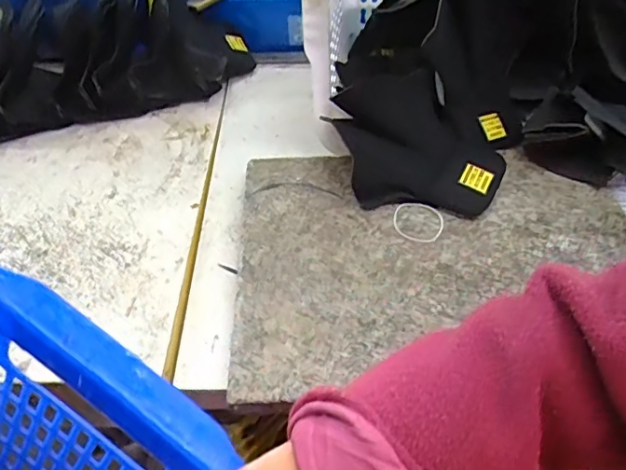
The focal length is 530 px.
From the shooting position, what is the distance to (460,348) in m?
0.28

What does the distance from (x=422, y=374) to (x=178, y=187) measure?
0.42m

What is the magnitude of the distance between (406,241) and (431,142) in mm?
129

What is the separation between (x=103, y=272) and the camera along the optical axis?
52.5 centimetres

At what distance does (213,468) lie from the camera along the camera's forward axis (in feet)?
0.99

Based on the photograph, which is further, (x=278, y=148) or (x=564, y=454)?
(x=278, y=148)

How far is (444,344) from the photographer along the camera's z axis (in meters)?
0.29

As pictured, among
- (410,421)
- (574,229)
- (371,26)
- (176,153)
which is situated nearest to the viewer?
(410,421)

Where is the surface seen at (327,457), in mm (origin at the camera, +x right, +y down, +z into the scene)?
(7, 105, 254)

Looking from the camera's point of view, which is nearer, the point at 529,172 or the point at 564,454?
the point at 564,454

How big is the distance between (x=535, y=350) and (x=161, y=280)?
361 millimetres

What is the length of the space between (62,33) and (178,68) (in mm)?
146

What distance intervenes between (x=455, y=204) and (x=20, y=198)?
484mm

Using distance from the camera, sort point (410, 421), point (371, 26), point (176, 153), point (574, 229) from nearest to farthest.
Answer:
1. point (410, 421)
2. point (574, 229)
3. point (176, 153)
4. point (371, 26)

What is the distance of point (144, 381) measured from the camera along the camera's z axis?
312mm

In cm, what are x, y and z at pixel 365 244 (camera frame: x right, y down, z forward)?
(5.2, 1.0, 53.0)

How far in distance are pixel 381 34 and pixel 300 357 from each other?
19.07 inches

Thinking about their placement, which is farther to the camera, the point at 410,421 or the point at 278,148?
the point at 278,148

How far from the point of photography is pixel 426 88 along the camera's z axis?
23.51 inches

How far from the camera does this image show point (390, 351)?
44.7 cm

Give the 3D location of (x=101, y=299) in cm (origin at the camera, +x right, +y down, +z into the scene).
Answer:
(-19.8, 6.1, 50.1)

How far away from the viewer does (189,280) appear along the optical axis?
1.725 feet

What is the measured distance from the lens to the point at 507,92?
64.8cm
